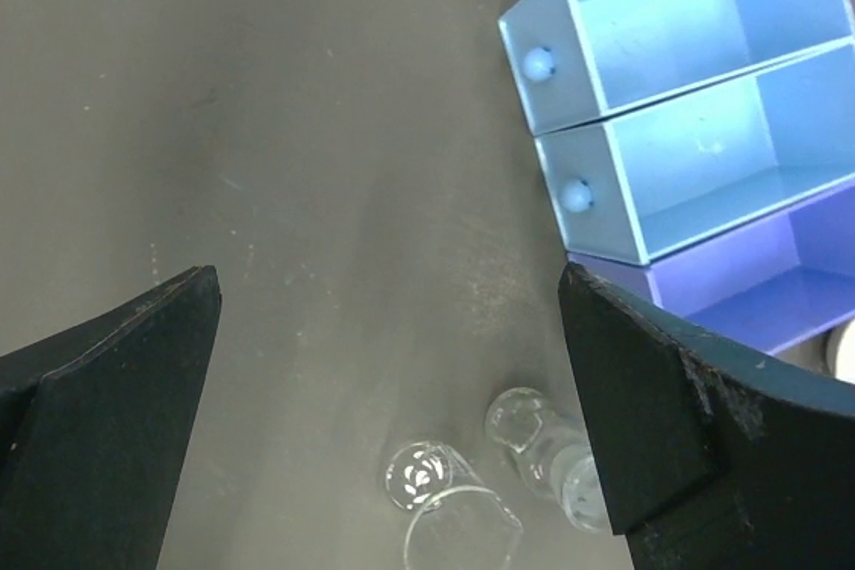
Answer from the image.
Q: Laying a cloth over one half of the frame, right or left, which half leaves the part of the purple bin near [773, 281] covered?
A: right
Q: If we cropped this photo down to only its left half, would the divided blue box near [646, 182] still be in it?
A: no
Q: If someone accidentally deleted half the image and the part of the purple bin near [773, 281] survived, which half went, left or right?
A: left
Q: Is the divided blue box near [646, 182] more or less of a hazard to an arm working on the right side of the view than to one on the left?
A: more
